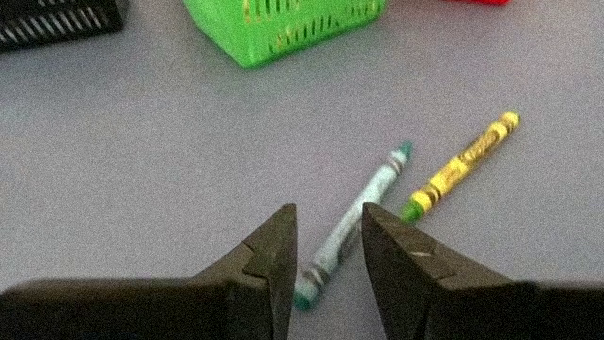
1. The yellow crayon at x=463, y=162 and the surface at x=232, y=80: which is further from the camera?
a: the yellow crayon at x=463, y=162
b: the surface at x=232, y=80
b: the surface at x=232, y=80
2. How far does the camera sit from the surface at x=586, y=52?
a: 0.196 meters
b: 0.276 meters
a: 0.196 meters
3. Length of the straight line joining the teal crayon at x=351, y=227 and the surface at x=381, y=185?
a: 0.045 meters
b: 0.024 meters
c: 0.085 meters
b: 0.024 meters
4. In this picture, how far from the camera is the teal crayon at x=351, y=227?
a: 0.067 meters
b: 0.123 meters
b: 0.123 meters
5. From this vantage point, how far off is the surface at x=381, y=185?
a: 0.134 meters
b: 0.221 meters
a: 0.134 meters
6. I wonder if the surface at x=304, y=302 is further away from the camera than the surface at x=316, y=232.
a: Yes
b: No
b: No
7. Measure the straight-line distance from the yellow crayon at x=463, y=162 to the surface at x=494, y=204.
0.021 meters.
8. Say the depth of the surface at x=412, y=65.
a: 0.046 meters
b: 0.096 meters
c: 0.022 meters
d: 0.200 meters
d: 0.200 meters
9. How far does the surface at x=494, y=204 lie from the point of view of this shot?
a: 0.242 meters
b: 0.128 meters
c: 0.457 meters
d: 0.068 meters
b: 0.128 meters
